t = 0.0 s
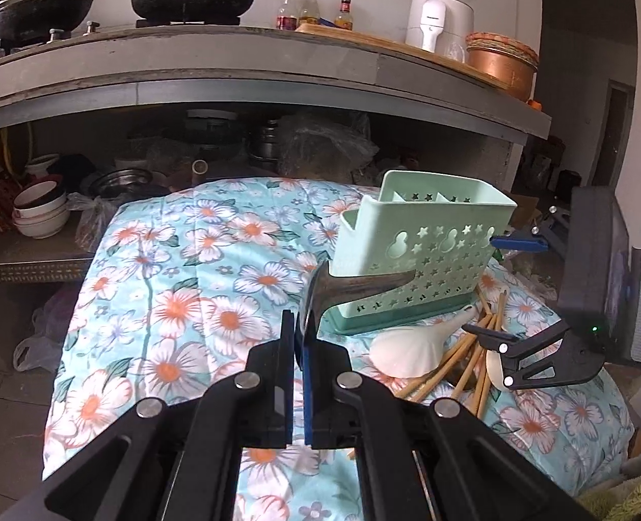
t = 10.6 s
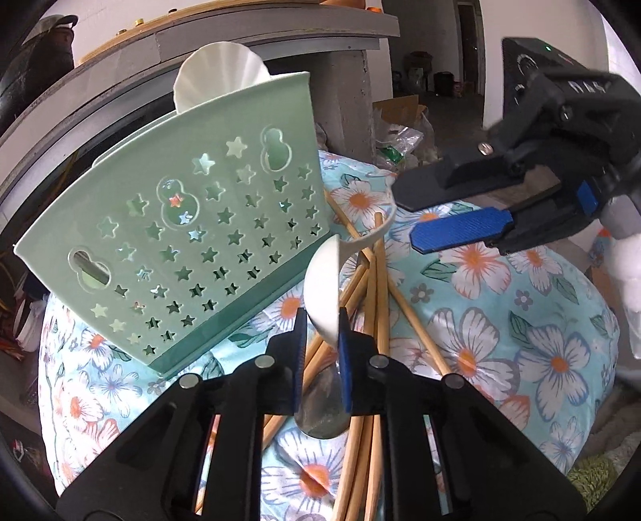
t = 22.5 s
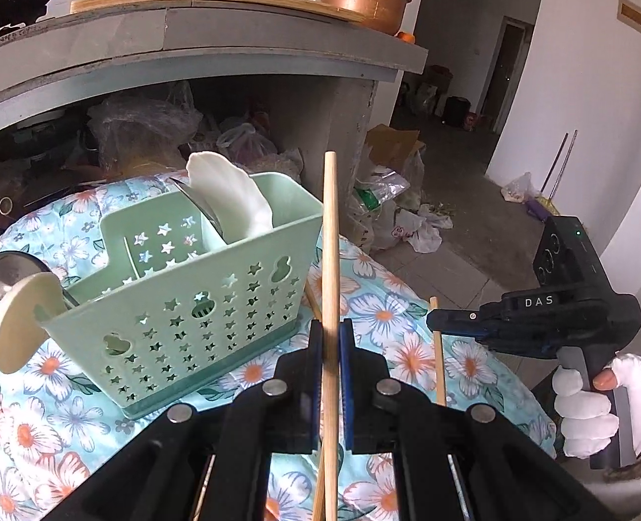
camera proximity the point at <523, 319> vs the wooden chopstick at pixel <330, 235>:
the wooden chopstick at pixel <330, 235>
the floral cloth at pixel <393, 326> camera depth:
30 centimetres
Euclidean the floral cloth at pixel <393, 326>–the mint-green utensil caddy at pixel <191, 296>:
21 centimetres
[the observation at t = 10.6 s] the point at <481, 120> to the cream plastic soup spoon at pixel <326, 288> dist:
312 centimetres
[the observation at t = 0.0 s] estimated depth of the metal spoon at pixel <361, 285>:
13 centimetres
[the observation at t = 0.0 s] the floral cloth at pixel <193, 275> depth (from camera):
30 centimetres
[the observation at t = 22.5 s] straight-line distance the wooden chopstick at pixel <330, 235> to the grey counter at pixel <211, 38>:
35 centimetres
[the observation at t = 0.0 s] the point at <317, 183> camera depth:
52 centimetres
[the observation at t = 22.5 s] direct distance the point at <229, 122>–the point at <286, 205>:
63 centimetres
